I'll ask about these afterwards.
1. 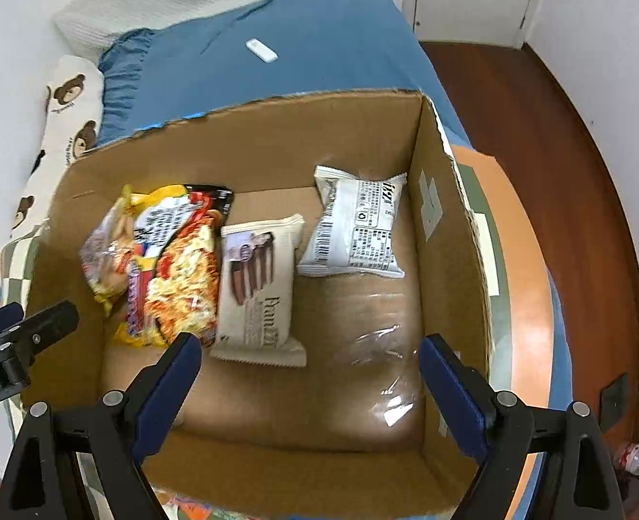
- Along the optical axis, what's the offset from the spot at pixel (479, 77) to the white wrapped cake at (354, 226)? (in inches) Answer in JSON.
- {"result_in": -38.7}
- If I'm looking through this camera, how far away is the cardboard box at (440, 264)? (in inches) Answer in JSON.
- {"result_in": 7.0}
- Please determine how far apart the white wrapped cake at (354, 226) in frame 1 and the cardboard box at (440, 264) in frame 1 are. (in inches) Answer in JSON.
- {"result_in": 2.7}
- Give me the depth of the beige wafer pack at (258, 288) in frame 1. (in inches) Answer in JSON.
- {"result_in": 8.5}
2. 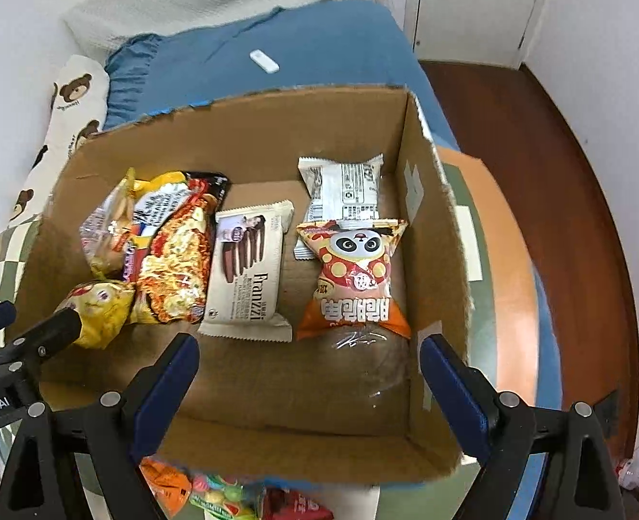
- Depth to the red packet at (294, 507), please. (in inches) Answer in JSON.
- {"result_in": 6.7}
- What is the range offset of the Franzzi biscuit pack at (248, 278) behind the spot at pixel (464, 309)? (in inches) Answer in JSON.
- {"result_in": 3.7}
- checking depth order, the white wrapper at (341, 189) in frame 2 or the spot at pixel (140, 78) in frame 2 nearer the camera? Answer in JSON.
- {"result": "white wrapper at (341, 189) in frame 2"}
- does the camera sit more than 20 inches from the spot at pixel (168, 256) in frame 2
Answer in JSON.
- {"result": false}
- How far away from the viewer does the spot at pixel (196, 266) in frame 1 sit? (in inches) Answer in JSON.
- {"result_in": 8.7}
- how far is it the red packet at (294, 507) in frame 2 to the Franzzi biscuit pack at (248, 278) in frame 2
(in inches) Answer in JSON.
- {"result_in": 7.4}
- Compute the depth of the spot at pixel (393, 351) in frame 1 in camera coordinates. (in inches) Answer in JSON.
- {"result_in": 8.4}
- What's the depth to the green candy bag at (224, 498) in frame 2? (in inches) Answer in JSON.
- {"result_in": 7.1}
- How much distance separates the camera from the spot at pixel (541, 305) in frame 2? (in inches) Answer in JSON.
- {"result_in": 8.1}
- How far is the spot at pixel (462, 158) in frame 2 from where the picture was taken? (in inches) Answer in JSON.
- {"result_in": 11.6}
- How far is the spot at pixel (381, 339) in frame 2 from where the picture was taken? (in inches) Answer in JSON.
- {"result_in": 8.6}
